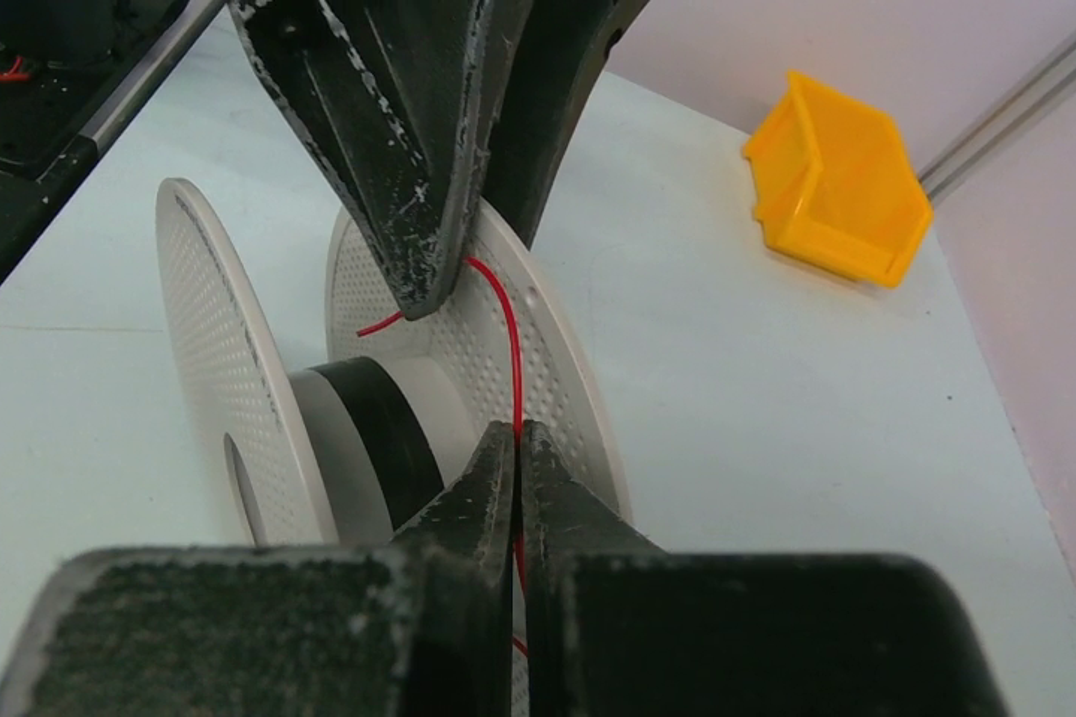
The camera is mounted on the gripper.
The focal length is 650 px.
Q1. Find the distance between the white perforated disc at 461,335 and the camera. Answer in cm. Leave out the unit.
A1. 17.7

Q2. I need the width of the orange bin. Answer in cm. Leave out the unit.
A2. 17.4

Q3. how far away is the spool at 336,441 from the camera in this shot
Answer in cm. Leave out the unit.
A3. 16.9

